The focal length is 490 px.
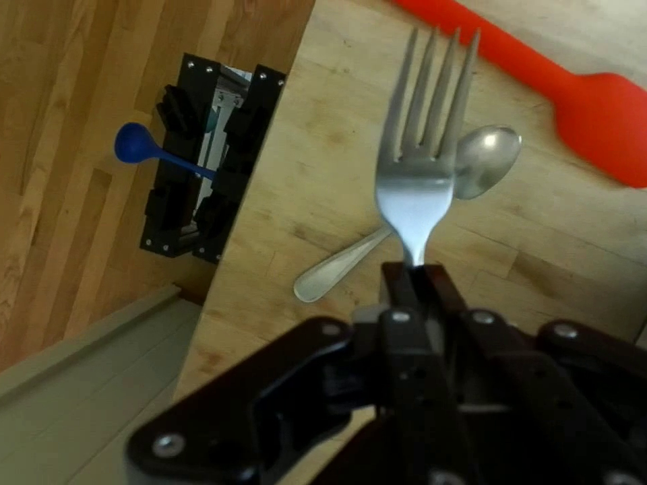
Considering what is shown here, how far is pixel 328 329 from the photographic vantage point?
0.389 feet

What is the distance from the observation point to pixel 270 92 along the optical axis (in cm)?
101.9

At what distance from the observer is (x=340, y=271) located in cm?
37.6

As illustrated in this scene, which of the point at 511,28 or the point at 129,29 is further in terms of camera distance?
the point at 129,29

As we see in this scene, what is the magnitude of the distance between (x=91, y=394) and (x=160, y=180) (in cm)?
44.4

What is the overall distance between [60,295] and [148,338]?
0.492 meters

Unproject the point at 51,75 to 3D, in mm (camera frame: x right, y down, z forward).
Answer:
(-722, -445, 1312)

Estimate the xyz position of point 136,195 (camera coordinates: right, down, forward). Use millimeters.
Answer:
(-504, -128, 1329)

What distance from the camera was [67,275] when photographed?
1.390 meters

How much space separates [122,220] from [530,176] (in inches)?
47.69

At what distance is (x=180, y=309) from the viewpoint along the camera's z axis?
127.0 centimetres

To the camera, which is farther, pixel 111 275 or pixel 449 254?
pixel 111 275

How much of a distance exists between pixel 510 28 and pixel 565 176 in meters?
0.109

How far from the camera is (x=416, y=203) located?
0.174 m

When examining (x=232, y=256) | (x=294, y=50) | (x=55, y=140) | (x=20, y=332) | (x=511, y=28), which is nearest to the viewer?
(x=511, y=28)

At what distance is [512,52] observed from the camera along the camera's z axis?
13.19 inches

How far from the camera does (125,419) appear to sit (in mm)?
823

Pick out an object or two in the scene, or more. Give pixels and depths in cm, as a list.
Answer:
- silver fork [414, 191]: 17.3 cm
